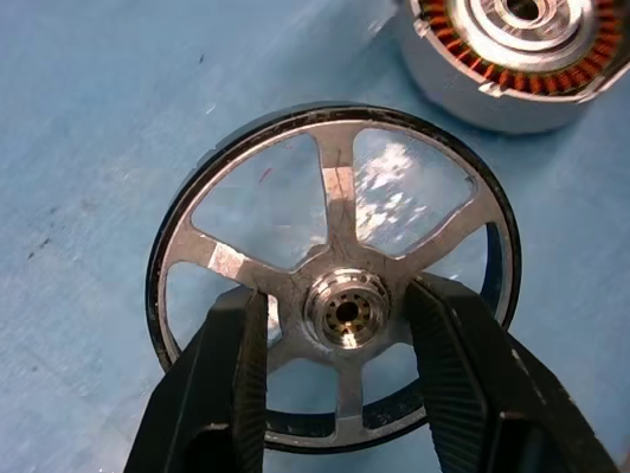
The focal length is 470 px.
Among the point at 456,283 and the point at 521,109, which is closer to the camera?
the point at 456,283

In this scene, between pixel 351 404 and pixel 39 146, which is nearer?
pixel 351 404

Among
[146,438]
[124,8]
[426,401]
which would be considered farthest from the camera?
[124,8]

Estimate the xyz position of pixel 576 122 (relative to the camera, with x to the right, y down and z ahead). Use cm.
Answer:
(11.5, -5.0, 20.8)

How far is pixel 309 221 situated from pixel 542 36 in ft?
0.373

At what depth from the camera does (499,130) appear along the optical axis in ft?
0.635

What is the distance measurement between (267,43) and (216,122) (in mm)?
46

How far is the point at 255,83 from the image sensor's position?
0.671ft

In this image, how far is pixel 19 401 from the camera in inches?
6.56

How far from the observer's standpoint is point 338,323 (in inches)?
3.80

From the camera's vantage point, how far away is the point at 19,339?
0.561 feet

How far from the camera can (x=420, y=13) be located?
0.174m

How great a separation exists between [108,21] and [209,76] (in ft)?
0.176

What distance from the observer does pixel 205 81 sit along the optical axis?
0.202m

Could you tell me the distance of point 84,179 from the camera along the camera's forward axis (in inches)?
7.34

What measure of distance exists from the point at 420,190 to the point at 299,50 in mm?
88

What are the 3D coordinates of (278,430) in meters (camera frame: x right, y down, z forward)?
(-0.008, 0.043, 0.102)
